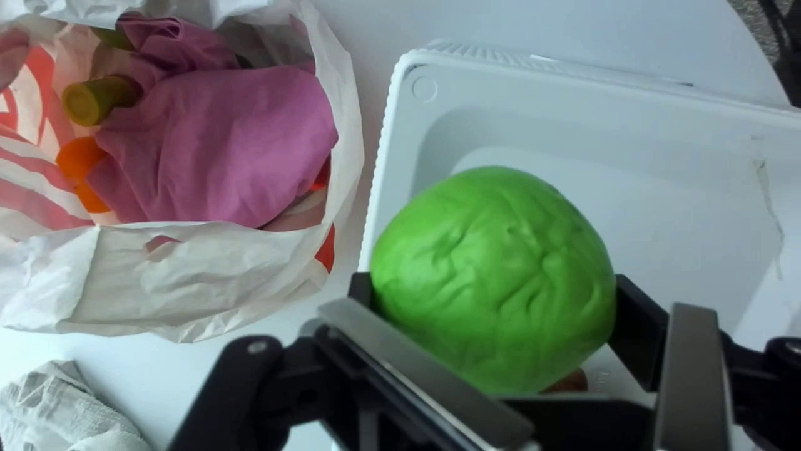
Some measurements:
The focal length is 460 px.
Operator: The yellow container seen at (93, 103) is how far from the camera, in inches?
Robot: The yellow container seen at (93, 103) sits about 16.4in away.
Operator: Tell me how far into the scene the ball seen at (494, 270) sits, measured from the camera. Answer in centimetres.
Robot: About 12.1cm.
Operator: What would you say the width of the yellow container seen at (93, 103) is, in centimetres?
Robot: 3.7cm
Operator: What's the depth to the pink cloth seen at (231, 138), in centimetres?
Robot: Maybe 40.6cm.
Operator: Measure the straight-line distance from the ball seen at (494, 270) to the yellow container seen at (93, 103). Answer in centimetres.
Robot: About 44.1cm apart.
